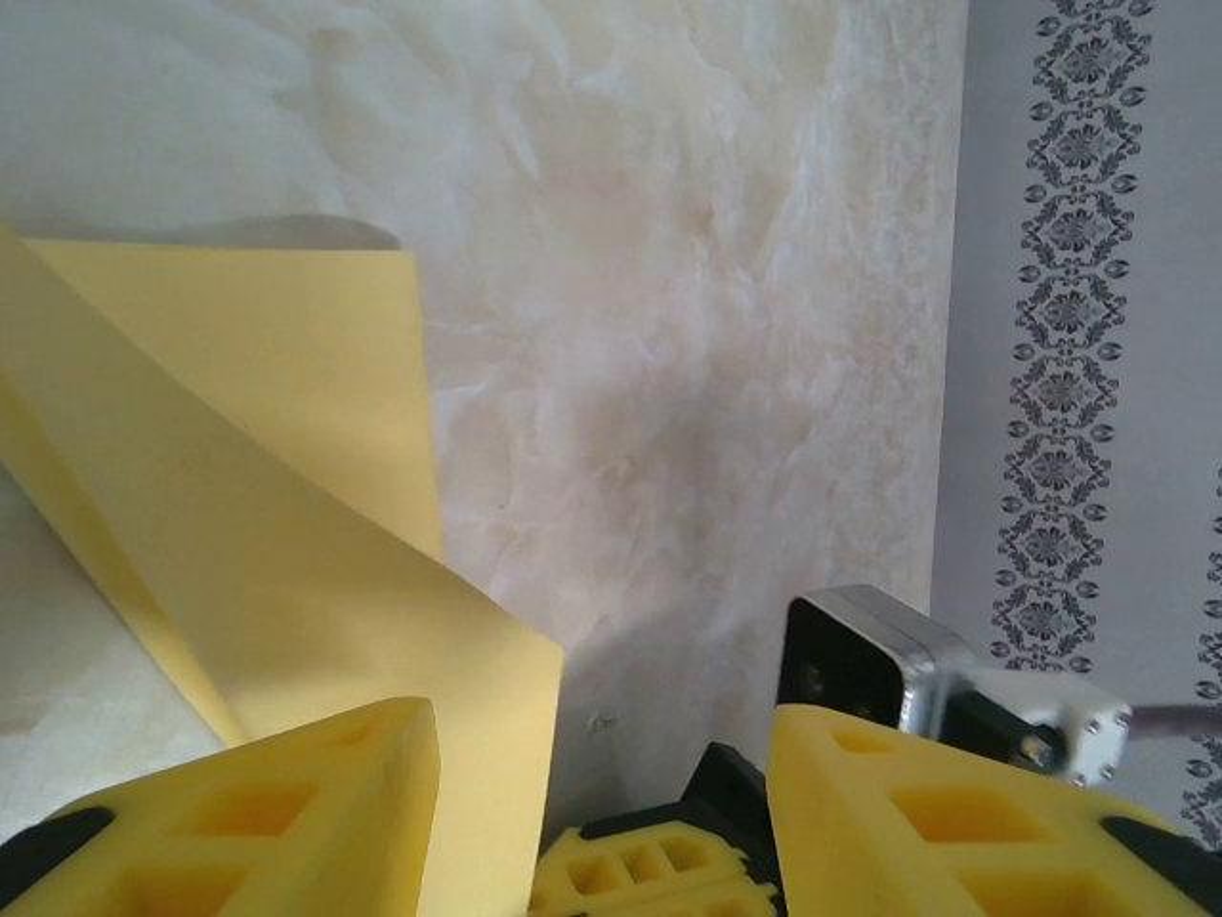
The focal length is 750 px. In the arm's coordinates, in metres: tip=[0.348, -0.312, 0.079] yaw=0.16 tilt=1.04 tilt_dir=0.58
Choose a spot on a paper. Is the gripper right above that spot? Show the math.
Paper: pixel (214, 409)
Spot straight below the gripper: (348, 661)
Gap right in the picture ~ -0.020 m
Gap up in the picture ~ 0.041 m
Picture right, in the arm's axes = (cos(yaw), sin(yaw)) = (cos(0.16), sin(0.16)) = (0.987, 0.159)
Picture up, in the arm's axes = (-sin(yaw), cos(yaw)) = (-0.159, 0.987)
Move = gap right * picture right + gap up * picture up = -0.020 * (0.987, 0.159) + 0.041 * (-0.159, 0.987) = (-0.026, 0.037) m
Goal = tip + move = (0.348, -0.312) + (-0.026, 0.037) = (0.322, -0.275) m
Distance to move = sqrt((-0.026)**2 + 0.037**2) = 0.045 m
Lined up (within 0.02 m)? 0.045 >= 0.02, so no
